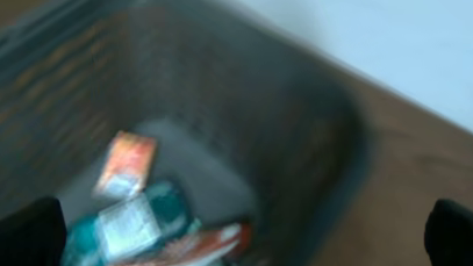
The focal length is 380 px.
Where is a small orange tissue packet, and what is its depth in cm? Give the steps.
Position in the image: (121, 182)
Edges: (116, 197), (134, 135)
Span in pixels = √((134 − 116)² + (197 − 135)²) = 65 px
Real span ≈ 8.4 cm
Depth = focal length × real span ÷ span in pixels = 380 × 8.4 ÷ 65 = 49.1 cm
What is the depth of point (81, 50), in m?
0.379
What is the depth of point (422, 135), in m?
0.623
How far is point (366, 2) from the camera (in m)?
0.575
